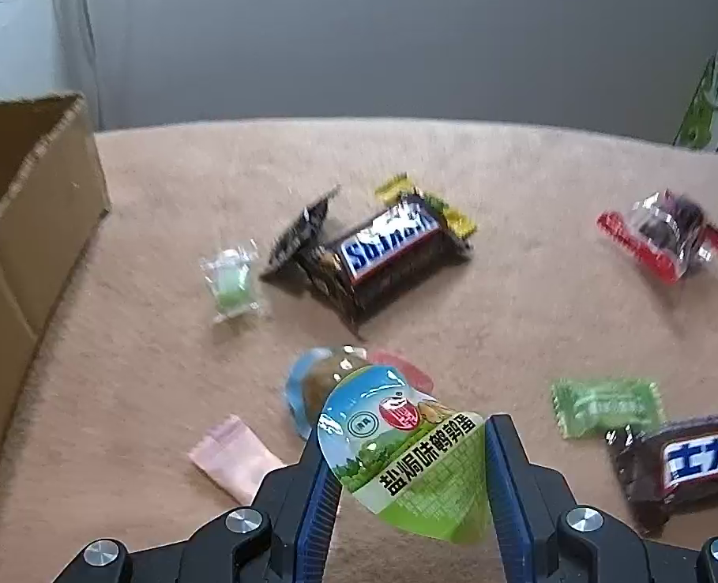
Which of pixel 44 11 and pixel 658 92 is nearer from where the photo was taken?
pixel 44 11

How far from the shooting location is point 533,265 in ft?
0.733

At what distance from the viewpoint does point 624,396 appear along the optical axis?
0.169 m

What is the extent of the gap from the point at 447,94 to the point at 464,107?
3.9 cm

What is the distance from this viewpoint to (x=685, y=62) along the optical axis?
0.683 m

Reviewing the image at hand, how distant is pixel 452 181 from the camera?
265 mm

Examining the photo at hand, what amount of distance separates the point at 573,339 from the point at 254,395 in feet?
0.435

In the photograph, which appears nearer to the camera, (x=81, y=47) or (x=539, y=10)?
(x=81, y=47)

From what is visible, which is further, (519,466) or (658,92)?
(658,92)

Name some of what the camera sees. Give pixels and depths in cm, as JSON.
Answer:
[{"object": "tan cloth-covered table", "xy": [503, 159], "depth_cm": 28.8}, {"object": "small green candy", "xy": [231, 285], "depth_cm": 18.8}, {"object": "green quail-egg pouch", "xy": [404, 463], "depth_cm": 10.3}, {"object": "pink sachet", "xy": [231, 459], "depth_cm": 14.7}]

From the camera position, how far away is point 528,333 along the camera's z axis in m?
0.194

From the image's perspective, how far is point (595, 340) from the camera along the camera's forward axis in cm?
19.3

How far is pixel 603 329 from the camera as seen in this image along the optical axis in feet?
0.650

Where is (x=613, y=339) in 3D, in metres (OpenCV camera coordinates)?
(0.112, 0.021, 0.194)

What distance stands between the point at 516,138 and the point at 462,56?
0.455 meters

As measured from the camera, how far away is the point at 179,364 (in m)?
0.174

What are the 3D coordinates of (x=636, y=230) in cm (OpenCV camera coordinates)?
(14.6, -3.4, 22.7)

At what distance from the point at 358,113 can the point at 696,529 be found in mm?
720
